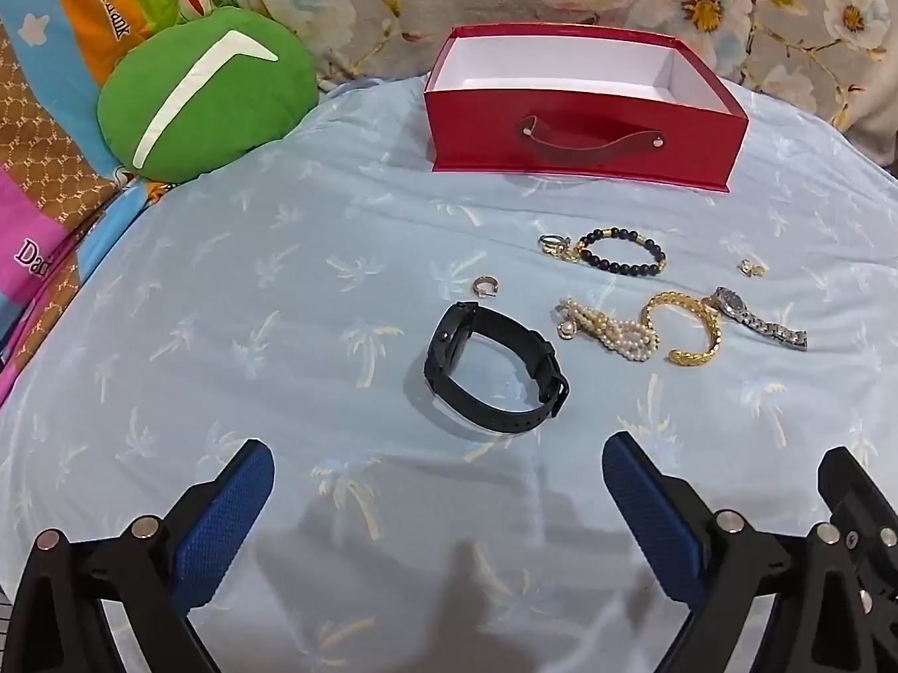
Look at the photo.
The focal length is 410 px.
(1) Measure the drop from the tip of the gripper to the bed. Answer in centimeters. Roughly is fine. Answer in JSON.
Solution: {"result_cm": 8}
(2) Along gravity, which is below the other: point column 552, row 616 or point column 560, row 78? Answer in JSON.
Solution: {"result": "point column 552, row 616"}
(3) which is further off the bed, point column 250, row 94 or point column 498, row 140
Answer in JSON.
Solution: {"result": "point column 250, row 94"}
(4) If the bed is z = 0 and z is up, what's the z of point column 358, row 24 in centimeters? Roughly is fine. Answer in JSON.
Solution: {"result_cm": 13}
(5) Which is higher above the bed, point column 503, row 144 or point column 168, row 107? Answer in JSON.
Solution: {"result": "point column 168, row 107"}
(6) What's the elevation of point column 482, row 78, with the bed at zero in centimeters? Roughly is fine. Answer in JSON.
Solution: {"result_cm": 3}
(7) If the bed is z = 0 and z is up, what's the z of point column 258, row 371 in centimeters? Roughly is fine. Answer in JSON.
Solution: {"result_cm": 0}
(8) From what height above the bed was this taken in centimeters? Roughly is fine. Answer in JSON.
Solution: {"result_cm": 20}
